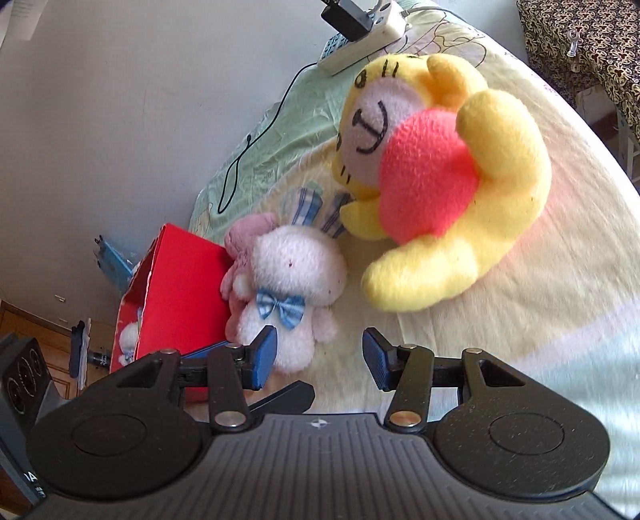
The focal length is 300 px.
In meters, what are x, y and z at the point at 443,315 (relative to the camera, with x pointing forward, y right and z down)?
(0.181, 0.080, 0.035)

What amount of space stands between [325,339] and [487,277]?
0.472 ft

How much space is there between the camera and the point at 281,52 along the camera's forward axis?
0.50 meters

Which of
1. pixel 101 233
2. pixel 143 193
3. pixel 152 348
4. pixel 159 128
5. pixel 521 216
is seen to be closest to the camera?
pixel 521 216

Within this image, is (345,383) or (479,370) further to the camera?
(345,383)

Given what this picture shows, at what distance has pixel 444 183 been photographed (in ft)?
0.44

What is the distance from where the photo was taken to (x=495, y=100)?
0.09 meters

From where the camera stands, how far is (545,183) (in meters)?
0.11

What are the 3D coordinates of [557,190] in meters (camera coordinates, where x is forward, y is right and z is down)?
(0.142, 0.149, -0.045)

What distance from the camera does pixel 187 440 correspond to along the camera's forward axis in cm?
4.6

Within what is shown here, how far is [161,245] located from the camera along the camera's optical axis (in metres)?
0.32

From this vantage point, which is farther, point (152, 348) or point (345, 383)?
point (152, 348)

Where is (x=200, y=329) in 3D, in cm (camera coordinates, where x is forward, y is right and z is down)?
(31.1, -13.5, 7.6)

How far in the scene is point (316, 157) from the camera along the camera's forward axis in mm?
366

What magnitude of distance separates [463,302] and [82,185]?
1.05m

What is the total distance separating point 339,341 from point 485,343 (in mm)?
122

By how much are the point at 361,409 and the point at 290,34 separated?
62.5 cm

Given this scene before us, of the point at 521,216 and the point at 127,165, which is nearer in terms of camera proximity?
the point at 521,216

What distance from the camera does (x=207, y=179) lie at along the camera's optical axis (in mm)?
781

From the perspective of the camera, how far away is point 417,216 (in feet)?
0.48

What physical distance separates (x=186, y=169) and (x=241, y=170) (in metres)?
0.27

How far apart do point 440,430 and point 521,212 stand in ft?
0.38

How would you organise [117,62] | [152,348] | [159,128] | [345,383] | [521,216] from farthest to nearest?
[159,128] → [117,62] → [152,348] → [345,383] → [521,216]
